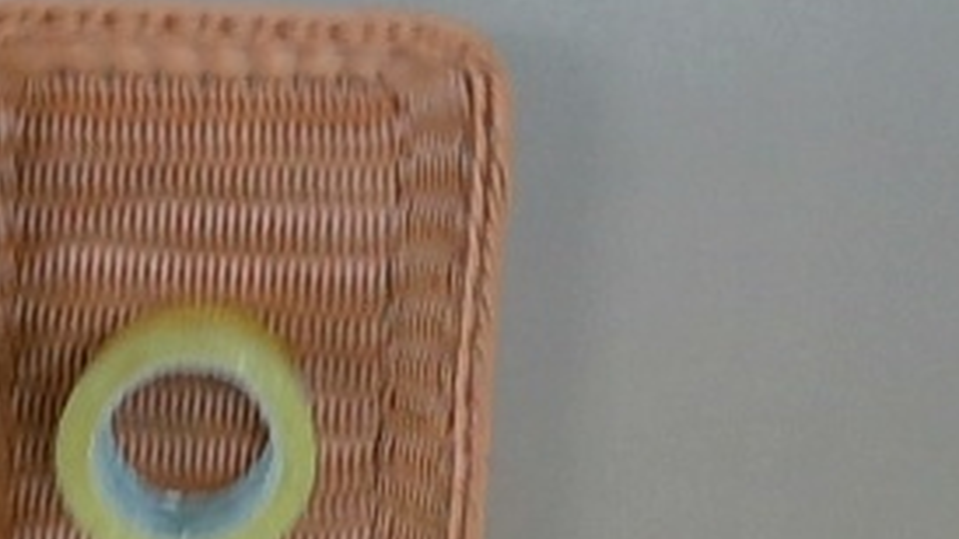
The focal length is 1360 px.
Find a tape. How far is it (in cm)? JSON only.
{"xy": [159, 530], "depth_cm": 59.7}
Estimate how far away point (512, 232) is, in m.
0.620
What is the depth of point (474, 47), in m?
0.551
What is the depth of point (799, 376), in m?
0.633
